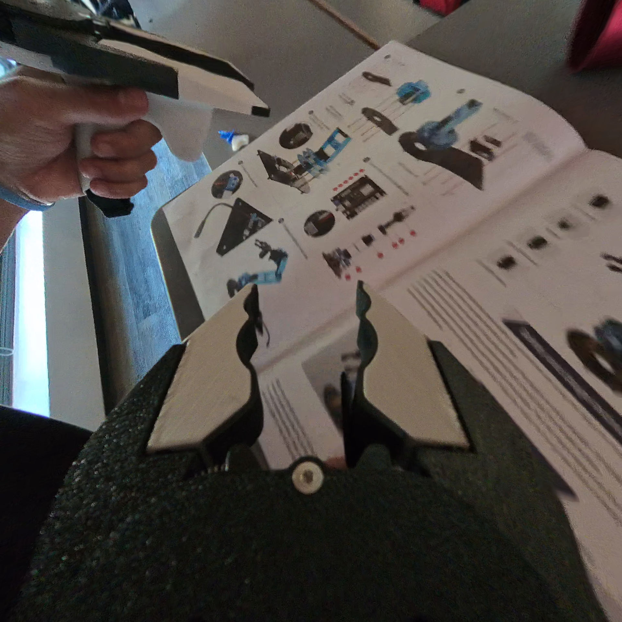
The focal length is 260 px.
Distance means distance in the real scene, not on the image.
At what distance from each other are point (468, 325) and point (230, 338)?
0.459 feet

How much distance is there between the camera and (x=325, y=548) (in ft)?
0.140

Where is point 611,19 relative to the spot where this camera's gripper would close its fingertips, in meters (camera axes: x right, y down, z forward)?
(0.178, -0.157, 0.002)

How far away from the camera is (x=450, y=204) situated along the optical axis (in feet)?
0.603

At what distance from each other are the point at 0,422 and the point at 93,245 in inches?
95.06

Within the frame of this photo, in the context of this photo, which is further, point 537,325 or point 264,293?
point 264,293

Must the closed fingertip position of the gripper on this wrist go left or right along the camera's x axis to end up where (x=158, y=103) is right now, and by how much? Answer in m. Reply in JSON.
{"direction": "left", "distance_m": 0.102}

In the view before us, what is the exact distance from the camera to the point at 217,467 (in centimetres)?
6.7

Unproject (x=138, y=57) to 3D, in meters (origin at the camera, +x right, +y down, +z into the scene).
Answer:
(-0.098, -0.145, 0.149)

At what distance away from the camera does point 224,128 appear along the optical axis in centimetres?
78.8

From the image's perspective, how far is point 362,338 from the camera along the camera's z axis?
0.109m

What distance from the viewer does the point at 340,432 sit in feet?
0.520

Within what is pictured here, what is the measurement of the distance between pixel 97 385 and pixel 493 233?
1.971 m

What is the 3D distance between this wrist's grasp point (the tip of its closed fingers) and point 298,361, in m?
0.057

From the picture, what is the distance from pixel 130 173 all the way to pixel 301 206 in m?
0.139

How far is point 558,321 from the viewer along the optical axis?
146 millimetres

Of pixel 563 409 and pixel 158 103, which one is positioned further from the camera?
pixel 158 103

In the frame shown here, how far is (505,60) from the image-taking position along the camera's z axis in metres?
0.213

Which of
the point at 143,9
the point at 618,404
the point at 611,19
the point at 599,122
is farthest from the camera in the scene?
the point at 143,9

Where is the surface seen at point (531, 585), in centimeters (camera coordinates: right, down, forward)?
(3.3, 4.1, 3.9)

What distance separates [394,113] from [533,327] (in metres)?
0.201

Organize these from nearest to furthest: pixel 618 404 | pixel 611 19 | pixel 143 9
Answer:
pixel 618 404 → pixel 611 19 → pixel 143 9

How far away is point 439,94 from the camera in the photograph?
0.216 m

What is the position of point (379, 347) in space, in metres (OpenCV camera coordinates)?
(0.023, 0.013, 0.089)

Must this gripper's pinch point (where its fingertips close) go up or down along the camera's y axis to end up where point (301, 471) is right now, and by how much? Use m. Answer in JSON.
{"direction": "down", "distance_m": 0.049}

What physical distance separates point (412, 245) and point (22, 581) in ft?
1.092

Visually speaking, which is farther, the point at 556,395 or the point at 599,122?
the point at 599,122
